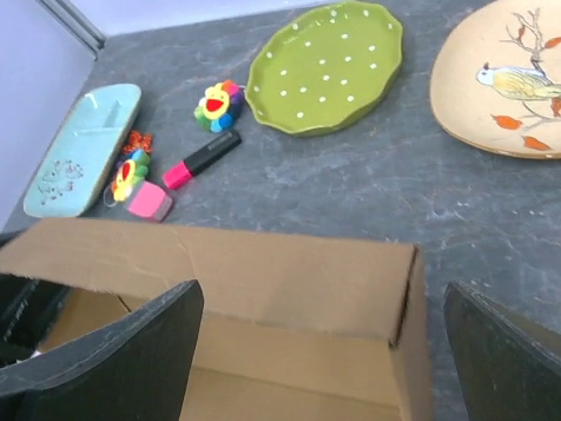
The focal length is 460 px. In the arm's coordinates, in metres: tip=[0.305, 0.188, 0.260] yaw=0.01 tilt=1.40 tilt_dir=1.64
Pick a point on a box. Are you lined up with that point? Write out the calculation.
Box: pixel (308, 409)
Going straight down, the gripper lands at: (367, 333)
Error right in the picture ≈ -0.107 m
Error up in the picture ≈ 0.003 m
Picture right, in the arm's axes = (cos(yaw), sin(yaw)) = (cos(0.01), sin(0.01)) = (1.000, 0.010)
Picture up, in the arm's axes = (-sin(yaw), cos(yaw)) = (-0.010, 1.000)
Move = error right × picture right + error up × picture up = -0.107 × (1.000, 0.010) + 0.003 × (-0.010, 1.000) = (-0.107, 0.002) m
Target = tip + move = (0.305, 0.188) + (-0.107, 0.002) = (0.198, 0.190) m
Length of the move = √((-0.107)² + 0.002²) = 0.107 m
Lined up (within 0.02 m)? 0.107 ≥ 0.02, so no
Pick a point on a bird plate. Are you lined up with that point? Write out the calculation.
Bird plate: pixel (554, 72)
Going straight down, the gripper lands at: (367, 333)
Error right in the picture ≈ 0.142 m
Error up in the picture ≈ 0.278 m
Picture right, in the arm's axes = (cos(yaw), sin(yaw)) = (cos(0.01), sin(0.01)) = (1.000, 0.010)
Picture up, in the arm's axes = (-sin(yaw), cos(yaw)) = (-0.010, 1.000)
Move = error right × picture right + error up × picture up = 0.142 × (1.000, 0.010) + 0.278 × (-0.010, 1.000) = (0.139, 0.279) m
Target = tip + move = (0.305, 0.188) + (0.139, 0.279) = (0.444, 0.467) m
Length of the move = √(0.139² + 0.279²) = 0.312 m
Lined up (within 0.02 m)? 0.312 ≥ 0.02, so no
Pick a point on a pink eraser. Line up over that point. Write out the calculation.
Pink eraser: pixel (150, 203)
Going straight down, the gripper lands at: (367, 333)
Error right in the picture ≈ -0.305 m
Error up in the picture ≈ 0.241 m
Picture right, in the arm's axes = (cos(yaw), sin(yaw)) = (cos(0.01), sin(0.01)) = (1.000, 0.010)
Picture up, in the arm's axes = (-sin(yaw), cos(yaw)) = (-0.010, 1.000)
Move = error right × picture right + error up × picture up = -0.305 × (1.000, 0.010) + 0.241 × (-0.010, 1.000) = (-0.307, 0.238) m
Target = tip + move = (0.305, 0.188) + (-0.307, 0.238) = (-0.002, 0.426) m
Length of the move = √((-0.307)² + 0.238²) = 0.388 m
Already lined up (within 0.02 m)? 0.388 ≥ 0.02, so no
